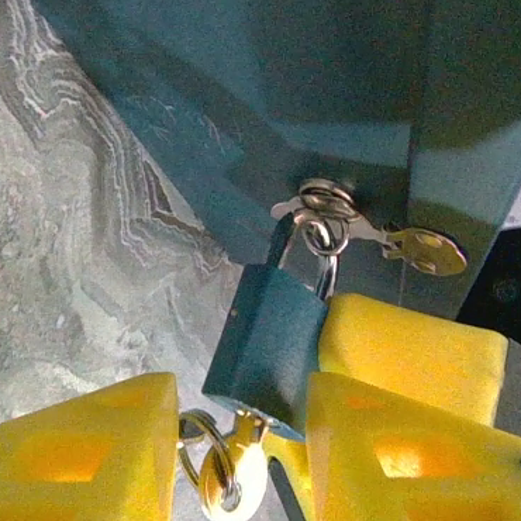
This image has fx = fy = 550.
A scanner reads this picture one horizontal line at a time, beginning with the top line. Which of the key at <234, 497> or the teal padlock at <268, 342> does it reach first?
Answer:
The teal padlock
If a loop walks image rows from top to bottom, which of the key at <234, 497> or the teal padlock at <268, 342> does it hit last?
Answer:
The key
